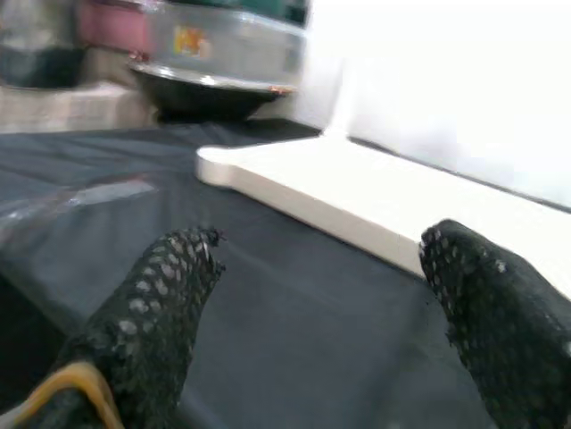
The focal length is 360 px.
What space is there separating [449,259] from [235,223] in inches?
10.87

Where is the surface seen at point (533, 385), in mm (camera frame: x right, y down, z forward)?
(41, 29, 60)

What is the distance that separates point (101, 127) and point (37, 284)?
2.464ft

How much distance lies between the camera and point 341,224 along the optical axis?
37.0 centimetres

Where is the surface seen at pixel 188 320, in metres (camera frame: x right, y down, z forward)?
(-0.020, 0.023, 0.076)

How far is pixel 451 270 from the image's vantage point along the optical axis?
0.279 ft

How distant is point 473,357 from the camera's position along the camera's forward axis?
0.250ft

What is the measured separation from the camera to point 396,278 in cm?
31.7

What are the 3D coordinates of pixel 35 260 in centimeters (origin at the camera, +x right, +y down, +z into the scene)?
(-17.6, 3.5, 25.4)

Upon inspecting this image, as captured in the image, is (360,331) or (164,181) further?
(164,181)

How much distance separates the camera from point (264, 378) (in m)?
0.199

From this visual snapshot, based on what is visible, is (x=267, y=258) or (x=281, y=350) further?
(x=267, y=258)

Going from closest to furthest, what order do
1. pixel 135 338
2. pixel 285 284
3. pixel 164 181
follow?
pixel 135 338, pixel 285 284, pixel 164 181

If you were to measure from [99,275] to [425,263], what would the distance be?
226mm

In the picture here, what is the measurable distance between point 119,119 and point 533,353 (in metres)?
1.000

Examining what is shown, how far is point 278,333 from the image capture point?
232mm

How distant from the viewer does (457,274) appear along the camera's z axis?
0.083 metres

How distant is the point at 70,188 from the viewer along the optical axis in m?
0.352

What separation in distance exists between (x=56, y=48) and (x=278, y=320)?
0.862 m

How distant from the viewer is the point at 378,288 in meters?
0.300

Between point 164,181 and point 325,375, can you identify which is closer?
point 325,375

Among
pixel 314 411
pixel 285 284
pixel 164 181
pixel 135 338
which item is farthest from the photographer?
pixel 164 181

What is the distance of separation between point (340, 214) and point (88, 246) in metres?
0.226
